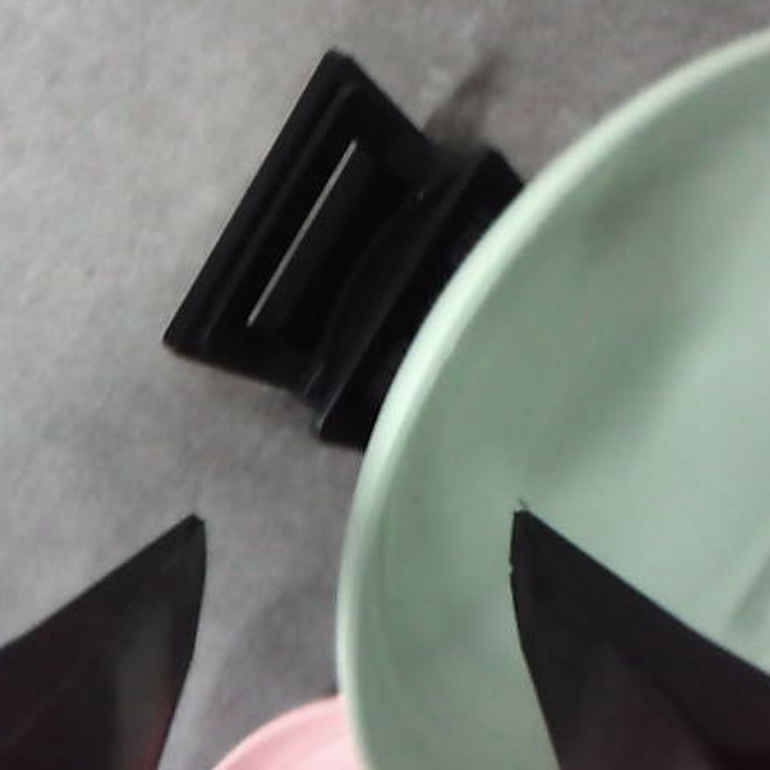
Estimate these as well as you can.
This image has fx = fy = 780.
How far is the green plate located at (651,373) from my fingertips?
A) 9.2cm
B) 34.4cm
C) 17.8cm
D) 66.4cm
A)
